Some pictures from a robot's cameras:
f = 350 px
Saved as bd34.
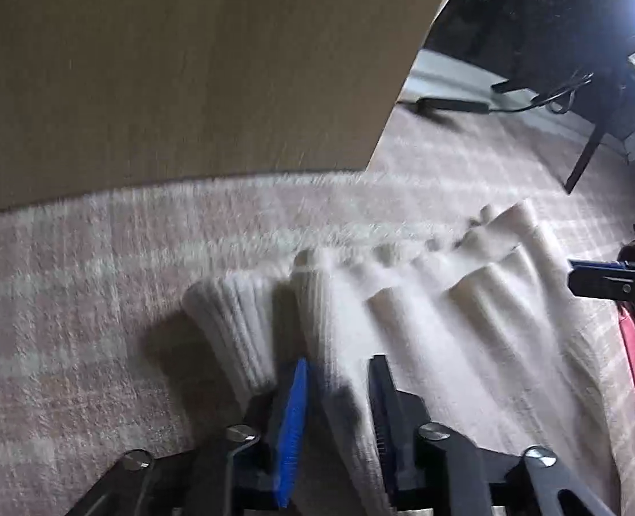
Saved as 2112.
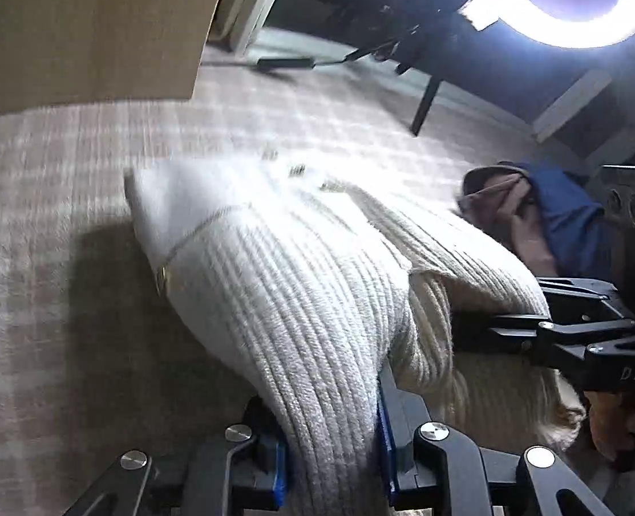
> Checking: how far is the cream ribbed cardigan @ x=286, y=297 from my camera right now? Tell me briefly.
0.094 meters, roughly.
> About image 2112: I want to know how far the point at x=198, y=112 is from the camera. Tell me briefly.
That's 0.302 meters.
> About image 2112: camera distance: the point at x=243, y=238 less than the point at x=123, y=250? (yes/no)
Yes
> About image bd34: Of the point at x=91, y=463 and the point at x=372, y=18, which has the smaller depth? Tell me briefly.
The point at x=91, y=463 is closer to the camera.
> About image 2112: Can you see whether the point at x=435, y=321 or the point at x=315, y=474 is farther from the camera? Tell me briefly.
the point at x=435, y=321
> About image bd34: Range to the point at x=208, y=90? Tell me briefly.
About 0.151 meters.
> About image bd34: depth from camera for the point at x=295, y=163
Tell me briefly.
Estimated at 0.210 meters.
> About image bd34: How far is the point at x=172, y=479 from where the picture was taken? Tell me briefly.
I'd say 0.065 meters.
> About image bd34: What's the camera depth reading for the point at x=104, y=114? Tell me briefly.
Close to 0.137 meters.
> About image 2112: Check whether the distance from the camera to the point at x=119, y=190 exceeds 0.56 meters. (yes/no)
No
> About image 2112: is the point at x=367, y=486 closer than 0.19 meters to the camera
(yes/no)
Yes
